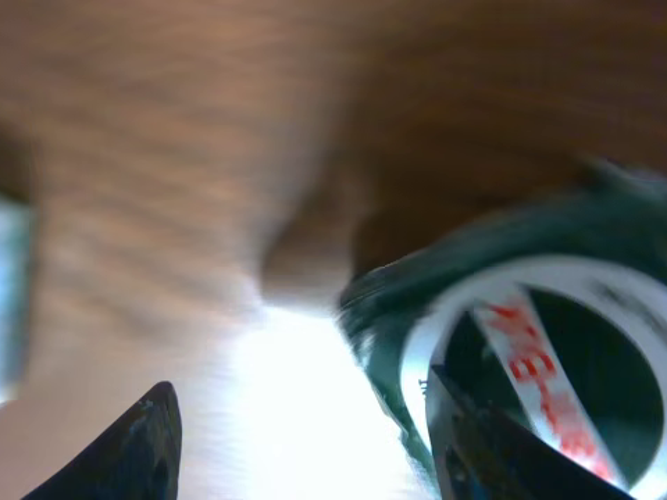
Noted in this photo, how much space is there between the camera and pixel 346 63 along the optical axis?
10.1 cm

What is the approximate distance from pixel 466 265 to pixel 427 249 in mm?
10

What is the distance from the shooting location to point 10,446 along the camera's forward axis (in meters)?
0.158

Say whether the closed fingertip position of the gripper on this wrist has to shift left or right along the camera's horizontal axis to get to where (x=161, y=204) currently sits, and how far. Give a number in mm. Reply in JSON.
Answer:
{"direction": "left", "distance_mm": 38}

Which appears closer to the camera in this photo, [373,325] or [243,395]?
[373,325]

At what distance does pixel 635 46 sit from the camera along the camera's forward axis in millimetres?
92

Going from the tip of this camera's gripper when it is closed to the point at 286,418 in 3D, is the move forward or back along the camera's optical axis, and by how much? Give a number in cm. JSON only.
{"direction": "forward", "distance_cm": 3.6}

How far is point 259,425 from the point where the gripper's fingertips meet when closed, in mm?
44

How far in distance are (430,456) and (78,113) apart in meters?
0.124

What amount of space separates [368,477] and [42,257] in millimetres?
118

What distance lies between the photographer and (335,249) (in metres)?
0.114

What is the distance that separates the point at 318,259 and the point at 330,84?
0.042m

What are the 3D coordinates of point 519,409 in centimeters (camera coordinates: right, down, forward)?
(3.9, 3.4, 10.0)

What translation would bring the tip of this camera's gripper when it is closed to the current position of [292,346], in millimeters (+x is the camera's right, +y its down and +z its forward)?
(-2, -8, 29)

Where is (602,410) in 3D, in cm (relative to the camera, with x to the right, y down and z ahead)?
(5.6, 3.3, 9.9)

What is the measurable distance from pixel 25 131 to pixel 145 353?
2.91 inches

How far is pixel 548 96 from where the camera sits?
0.096m

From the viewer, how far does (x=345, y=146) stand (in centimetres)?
10.6

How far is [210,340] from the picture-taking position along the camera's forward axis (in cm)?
12.8

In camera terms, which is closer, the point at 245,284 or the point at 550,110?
the point at 550,110

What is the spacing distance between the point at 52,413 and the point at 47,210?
0.074 meters

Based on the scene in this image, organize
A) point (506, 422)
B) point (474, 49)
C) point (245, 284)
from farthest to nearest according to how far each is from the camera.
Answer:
point (245, 284), point (474, 49), point (506, 422)

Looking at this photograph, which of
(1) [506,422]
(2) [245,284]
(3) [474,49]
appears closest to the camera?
(1) [506,422]

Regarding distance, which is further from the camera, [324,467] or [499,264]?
[324,467]

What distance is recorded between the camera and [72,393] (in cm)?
14.4

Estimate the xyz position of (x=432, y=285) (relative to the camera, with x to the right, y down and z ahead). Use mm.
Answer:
(22, 8, 103)

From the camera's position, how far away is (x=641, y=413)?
0.099m
